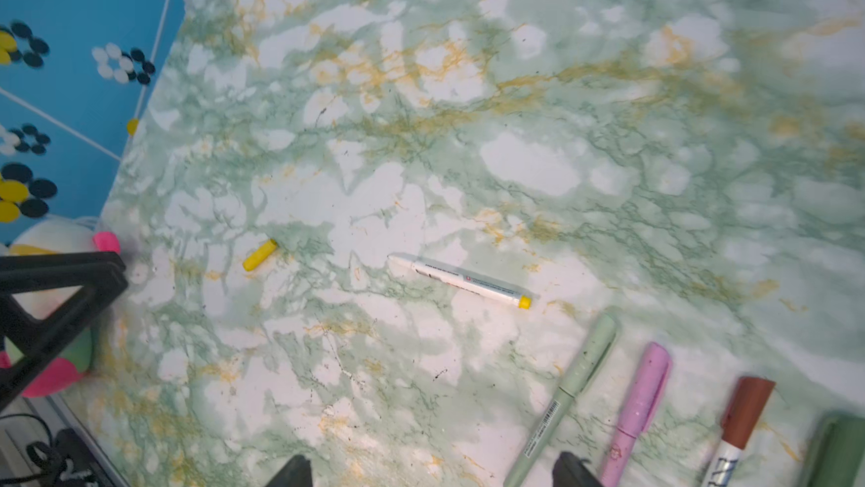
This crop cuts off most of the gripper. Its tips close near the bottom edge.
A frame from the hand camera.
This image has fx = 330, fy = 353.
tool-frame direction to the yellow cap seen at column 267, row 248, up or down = down
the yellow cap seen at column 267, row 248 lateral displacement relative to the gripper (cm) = 16.4 left
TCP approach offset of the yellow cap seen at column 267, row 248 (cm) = 25.8
